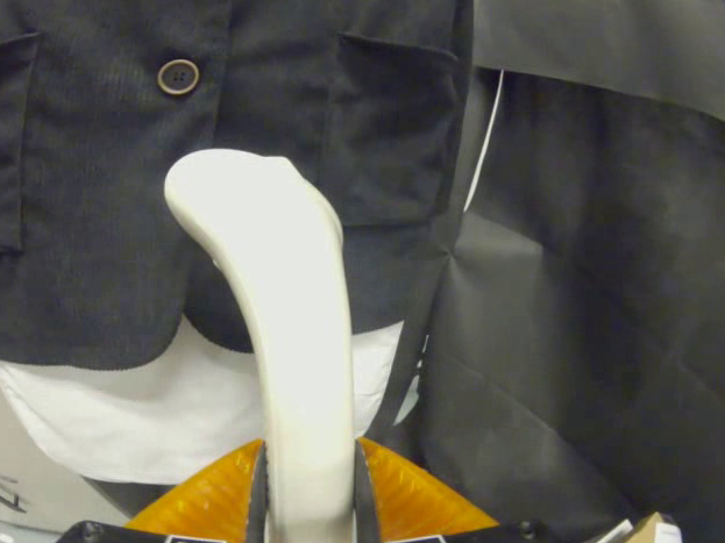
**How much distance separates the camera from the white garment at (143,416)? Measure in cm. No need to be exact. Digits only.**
22

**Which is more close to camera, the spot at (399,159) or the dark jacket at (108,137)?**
dark jacket at (108,137)

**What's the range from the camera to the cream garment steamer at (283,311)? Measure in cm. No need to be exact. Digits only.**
13

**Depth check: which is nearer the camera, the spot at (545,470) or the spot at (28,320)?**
spot at (28,320)

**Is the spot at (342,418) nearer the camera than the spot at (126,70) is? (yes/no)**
Yes.

